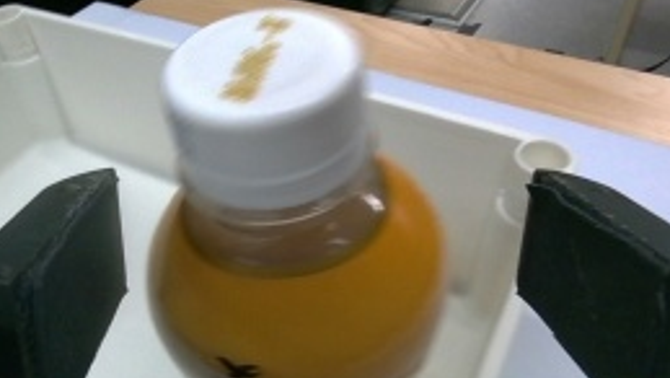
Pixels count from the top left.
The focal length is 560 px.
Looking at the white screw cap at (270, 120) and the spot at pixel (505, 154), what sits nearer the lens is the white screw cap at (270, 120).
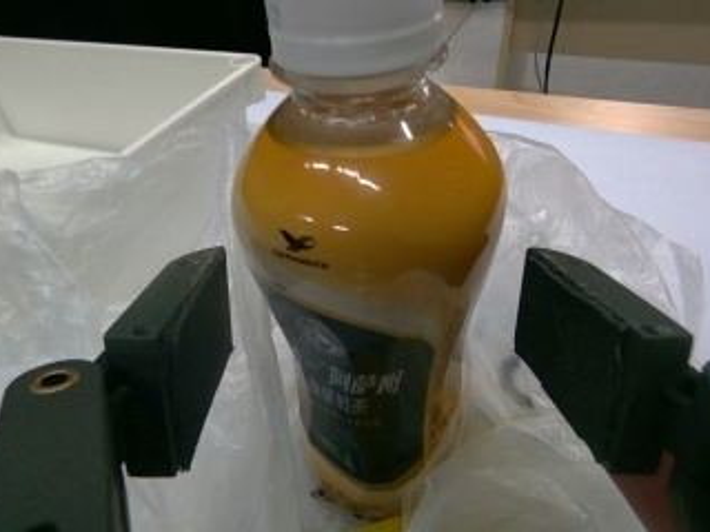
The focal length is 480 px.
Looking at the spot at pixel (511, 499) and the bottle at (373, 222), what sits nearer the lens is the bottle at (373, 222).
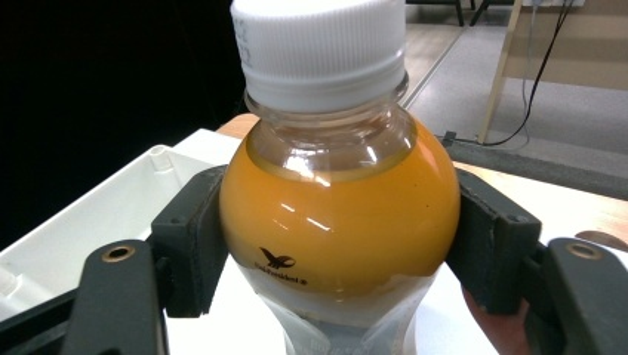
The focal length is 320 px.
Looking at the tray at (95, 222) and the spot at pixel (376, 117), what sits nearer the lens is the spot at pixel (376, 117).
